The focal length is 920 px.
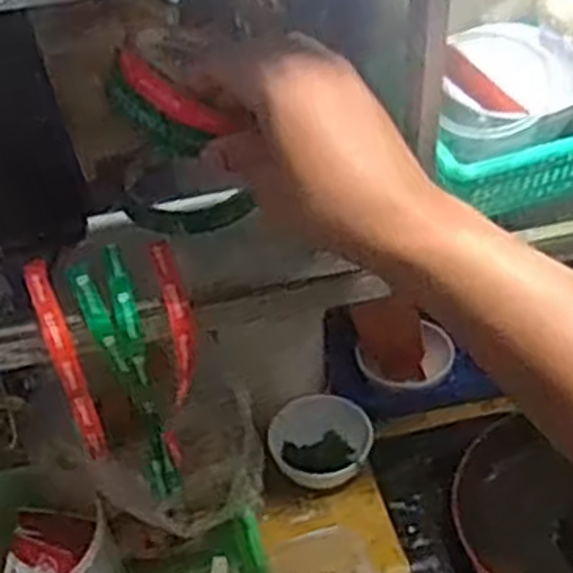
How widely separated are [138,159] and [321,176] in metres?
0.213

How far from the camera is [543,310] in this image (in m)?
0.387

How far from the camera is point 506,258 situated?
40.4 centimetres

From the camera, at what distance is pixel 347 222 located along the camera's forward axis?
41.6cm

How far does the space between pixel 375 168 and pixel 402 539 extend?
0.457 m

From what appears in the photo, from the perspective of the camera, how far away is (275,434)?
0.832m

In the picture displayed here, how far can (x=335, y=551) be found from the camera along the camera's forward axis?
0.742 metres

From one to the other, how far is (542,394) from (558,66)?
0.888 ft

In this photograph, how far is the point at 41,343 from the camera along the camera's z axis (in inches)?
20.44

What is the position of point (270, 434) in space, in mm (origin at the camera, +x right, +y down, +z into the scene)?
(-14, 136, 831)

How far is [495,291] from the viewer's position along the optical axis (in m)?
0.393

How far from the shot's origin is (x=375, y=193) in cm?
41.7

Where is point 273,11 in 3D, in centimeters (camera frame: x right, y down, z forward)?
(-0.8, -17.6, 62.4)

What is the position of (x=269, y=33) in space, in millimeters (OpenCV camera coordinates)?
(-11, -162, 624)

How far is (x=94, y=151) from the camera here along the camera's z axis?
1.967ft
